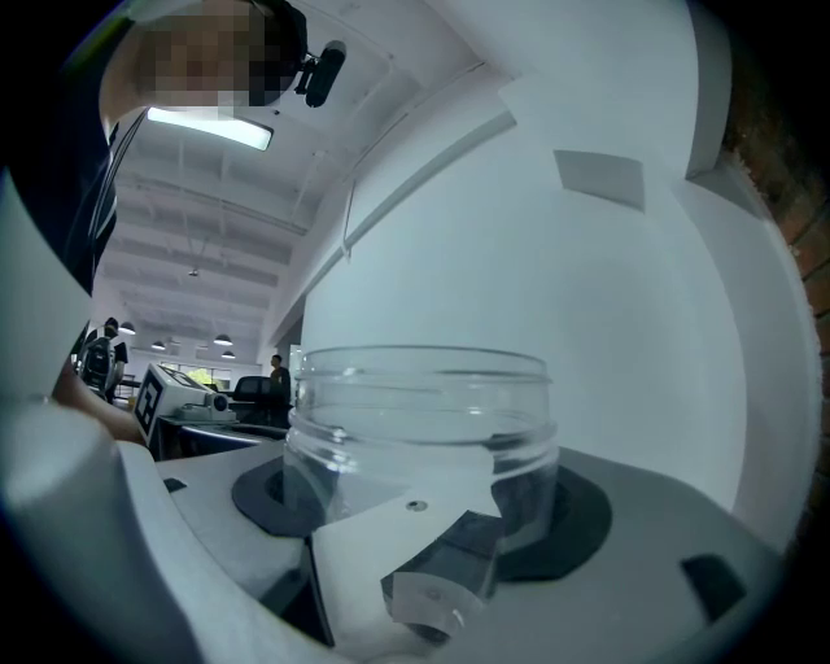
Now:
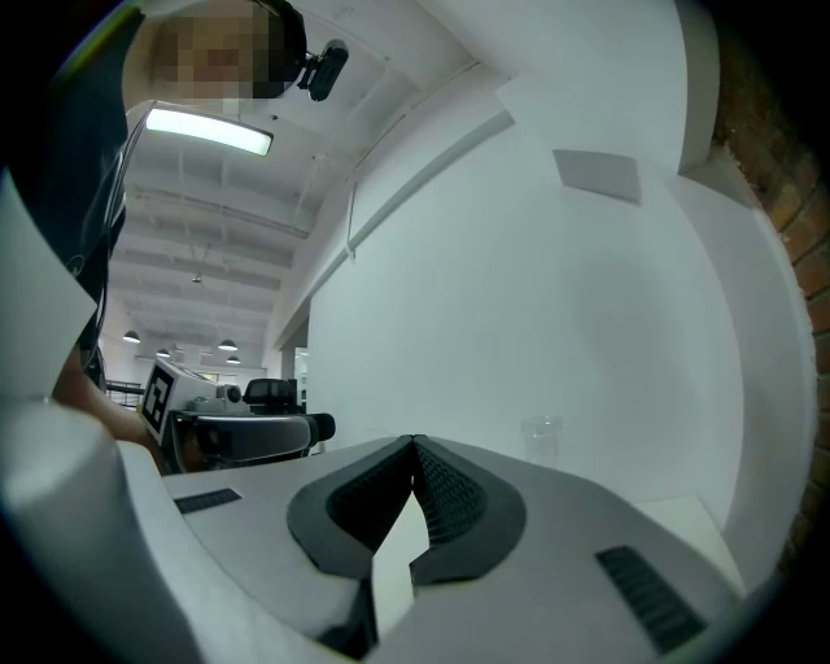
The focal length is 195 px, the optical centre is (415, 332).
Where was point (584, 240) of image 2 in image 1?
[584, 245]
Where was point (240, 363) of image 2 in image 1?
[235, 358]
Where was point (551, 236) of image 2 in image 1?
[550, 240]
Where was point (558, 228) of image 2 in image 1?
[557, 232]
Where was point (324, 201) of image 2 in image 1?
[324, 198]
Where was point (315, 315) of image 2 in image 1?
[310, 313]
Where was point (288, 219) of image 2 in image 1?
[287, 215]
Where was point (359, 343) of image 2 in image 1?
[351, 343]
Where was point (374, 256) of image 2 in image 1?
[369, 255]
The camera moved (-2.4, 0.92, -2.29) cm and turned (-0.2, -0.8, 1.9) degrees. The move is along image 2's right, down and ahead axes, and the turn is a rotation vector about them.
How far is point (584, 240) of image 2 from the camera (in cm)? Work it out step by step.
Match in image 1: (584, 245)
Lens distortion: too large to triangulate
Estimated depth ≈ 39.6 cm
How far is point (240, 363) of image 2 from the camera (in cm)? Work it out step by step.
Match in image 1: (235, 358)
Lens distortion: too large to triangulate
Estimated depth ≈ 527.1 cm
